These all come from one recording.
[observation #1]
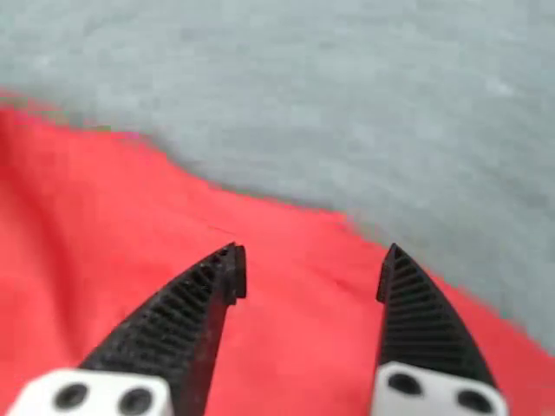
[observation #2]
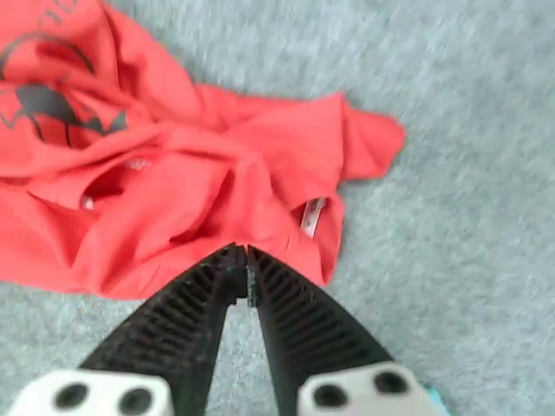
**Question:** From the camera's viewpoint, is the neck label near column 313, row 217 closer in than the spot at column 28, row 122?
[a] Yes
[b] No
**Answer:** b

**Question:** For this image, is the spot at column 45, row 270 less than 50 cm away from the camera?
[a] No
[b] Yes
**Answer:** b

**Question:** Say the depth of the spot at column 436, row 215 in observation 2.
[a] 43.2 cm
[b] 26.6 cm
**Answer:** b

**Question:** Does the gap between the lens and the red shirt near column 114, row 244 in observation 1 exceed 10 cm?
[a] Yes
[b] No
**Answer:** a

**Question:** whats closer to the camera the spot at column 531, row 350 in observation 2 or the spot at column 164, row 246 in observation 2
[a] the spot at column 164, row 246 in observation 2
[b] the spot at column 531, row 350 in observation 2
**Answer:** a

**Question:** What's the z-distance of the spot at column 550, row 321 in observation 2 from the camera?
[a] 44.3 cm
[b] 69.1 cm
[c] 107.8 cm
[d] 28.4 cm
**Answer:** d

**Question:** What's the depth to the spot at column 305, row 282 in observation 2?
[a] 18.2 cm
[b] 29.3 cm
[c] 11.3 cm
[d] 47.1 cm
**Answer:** c

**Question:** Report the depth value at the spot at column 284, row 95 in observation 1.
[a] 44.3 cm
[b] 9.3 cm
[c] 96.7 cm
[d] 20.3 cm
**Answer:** d

